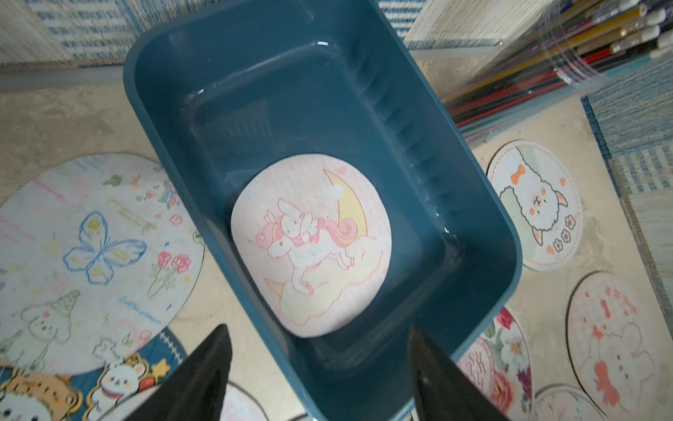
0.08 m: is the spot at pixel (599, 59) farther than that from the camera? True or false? True
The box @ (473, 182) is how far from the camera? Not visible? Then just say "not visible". Roughly 0.241 m from the viewpoint.
